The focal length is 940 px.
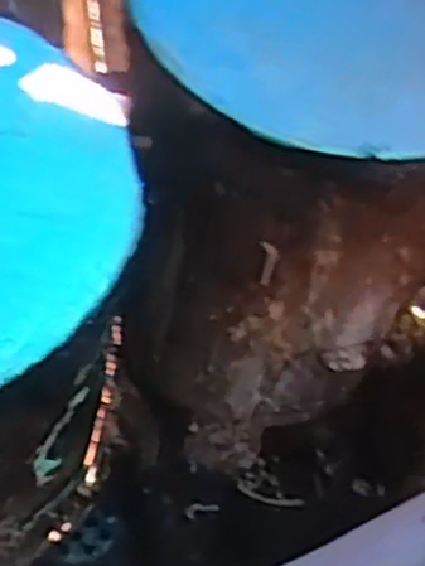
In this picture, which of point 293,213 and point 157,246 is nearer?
point 293,213

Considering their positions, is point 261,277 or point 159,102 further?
point 261,277

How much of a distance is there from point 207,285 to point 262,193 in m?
0.179

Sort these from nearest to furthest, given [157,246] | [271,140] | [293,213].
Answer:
1. [271,140]
2. [293,213]
3. [157,246]

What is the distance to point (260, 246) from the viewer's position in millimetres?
891

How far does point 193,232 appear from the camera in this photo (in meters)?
0.930

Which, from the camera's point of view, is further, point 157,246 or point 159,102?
point 157,246

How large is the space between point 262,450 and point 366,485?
14.5 centimetres

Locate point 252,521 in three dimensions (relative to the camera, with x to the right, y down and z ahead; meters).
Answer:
(0.051, 0.299, 1.165)

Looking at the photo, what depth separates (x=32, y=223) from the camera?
653 millimetres

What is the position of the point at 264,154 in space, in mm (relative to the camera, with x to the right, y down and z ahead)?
(40, -100, 767)

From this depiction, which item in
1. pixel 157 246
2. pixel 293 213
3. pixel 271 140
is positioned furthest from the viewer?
pixel 157 246

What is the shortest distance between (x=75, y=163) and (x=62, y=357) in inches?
5.71

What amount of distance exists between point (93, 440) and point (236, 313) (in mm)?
202

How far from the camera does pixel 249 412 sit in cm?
112.3

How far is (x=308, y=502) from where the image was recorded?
1.176 m

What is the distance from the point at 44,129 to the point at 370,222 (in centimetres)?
31.2

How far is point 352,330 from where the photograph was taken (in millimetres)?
1004

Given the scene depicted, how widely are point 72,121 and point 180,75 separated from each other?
4.70 inches

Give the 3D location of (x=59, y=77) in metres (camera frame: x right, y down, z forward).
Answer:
(-0.123, -0.163, 0.768)

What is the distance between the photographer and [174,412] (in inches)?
45.29

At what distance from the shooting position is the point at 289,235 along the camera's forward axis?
2.860 ft

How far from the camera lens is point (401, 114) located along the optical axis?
0.898 m
